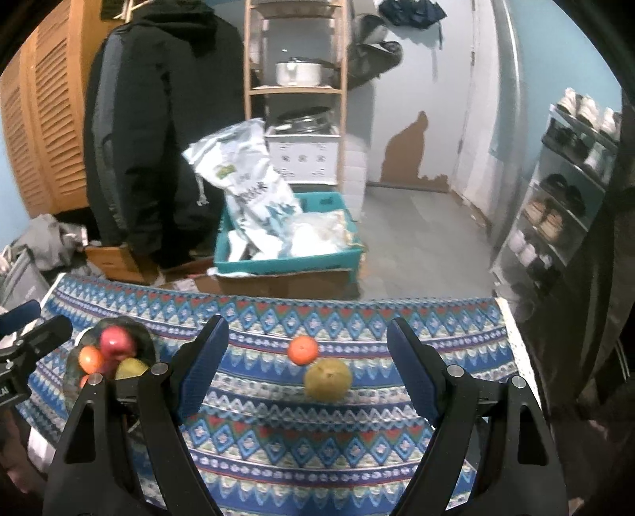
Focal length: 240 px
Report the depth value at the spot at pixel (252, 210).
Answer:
56.6 centimetres.
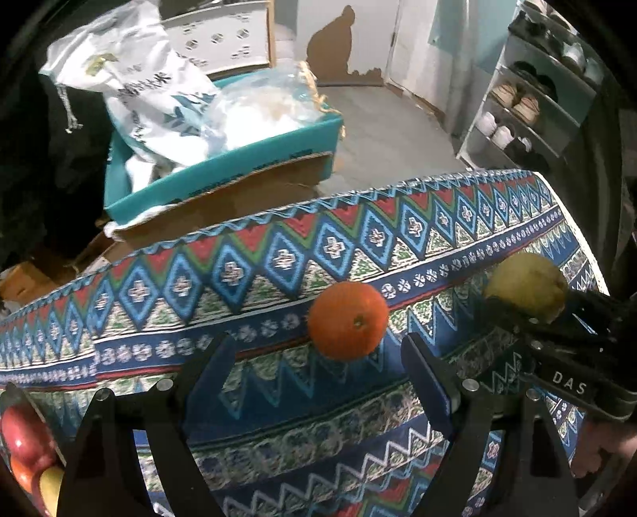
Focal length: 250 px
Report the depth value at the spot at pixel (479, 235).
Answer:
20.2 centimetres.
